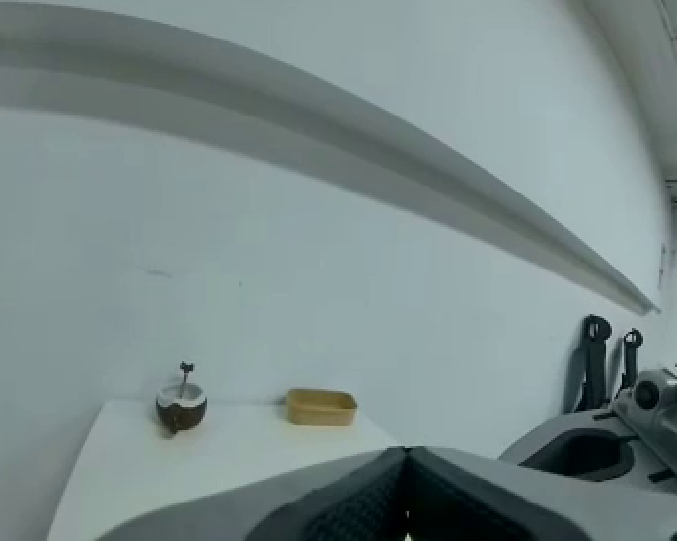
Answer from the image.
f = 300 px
### Which is nearest the camera out of the surface at 147,243 and the surface at 225,439?
The surface at 225,439.

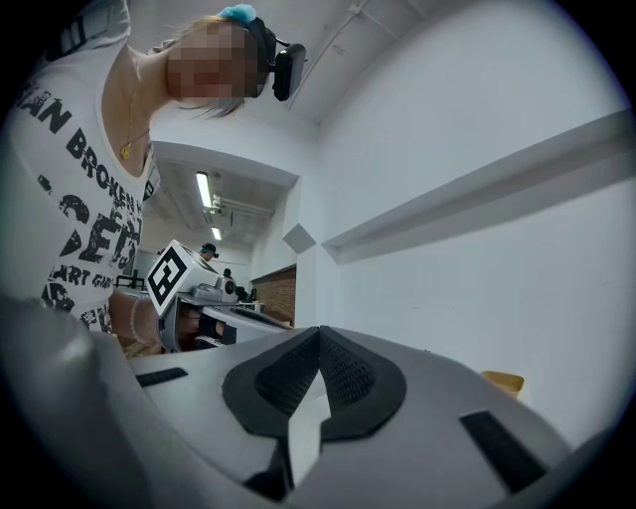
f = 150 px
### Which is nearest the camera out of the surface at 263,292 and the surface at 323,134?
The surface at 323,134.

